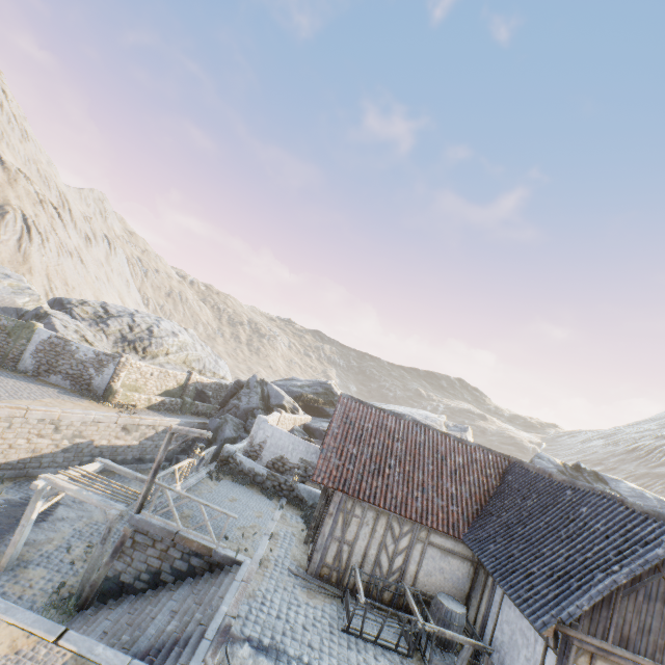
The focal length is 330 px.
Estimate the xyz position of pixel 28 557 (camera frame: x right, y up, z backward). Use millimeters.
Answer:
(-10876, -8050, -11898)

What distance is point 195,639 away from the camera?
745 centimetres

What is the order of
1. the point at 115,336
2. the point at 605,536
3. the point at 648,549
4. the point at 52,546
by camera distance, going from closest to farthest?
the point at 648,549 < the point at 605,536 < the point at 52,546 < the point at 115,336

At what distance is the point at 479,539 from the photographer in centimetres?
1048

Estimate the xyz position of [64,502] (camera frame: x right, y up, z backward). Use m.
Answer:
(-12.63, -8.02, -15.70)

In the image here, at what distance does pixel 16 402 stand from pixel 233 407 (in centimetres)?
1347

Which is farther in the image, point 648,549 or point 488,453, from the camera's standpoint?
point 488,453

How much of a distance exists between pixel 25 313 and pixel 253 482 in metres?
23.3

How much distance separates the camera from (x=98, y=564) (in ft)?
36.4

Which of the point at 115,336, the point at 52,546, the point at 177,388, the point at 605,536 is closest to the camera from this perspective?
the point at 605,536

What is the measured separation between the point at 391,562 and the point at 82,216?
9660 cm

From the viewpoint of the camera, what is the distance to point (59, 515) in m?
14.6

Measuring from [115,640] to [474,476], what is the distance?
480 inches

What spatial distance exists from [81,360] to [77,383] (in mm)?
1584

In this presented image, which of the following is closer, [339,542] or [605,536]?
[605,536]

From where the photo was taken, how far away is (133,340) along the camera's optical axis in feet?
97.9

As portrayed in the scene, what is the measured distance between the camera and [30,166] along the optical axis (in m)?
65.7

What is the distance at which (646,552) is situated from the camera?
7.12m

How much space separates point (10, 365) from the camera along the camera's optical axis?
21.4m

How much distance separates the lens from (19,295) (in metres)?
25.7

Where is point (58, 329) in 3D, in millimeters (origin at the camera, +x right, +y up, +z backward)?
(-19904, 189, -24172)

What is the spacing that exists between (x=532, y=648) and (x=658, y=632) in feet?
8.57
